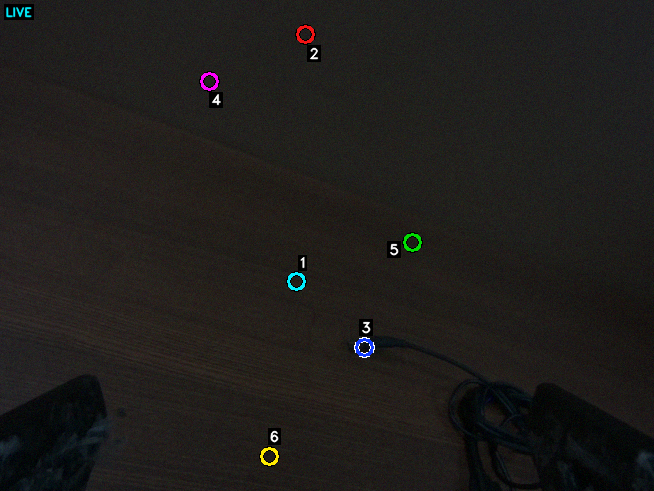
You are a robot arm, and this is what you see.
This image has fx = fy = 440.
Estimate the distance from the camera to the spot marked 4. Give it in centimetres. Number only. 55.8
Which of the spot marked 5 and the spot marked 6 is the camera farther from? spot marked 5
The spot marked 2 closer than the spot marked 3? No
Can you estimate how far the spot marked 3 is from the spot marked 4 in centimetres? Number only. 39.3
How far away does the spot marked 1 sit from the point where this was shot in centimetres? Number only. 40.8
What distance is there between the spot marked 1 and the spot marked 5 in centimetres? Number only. 22.1
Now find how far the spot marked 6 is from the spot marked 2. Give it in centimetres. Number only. 46.7
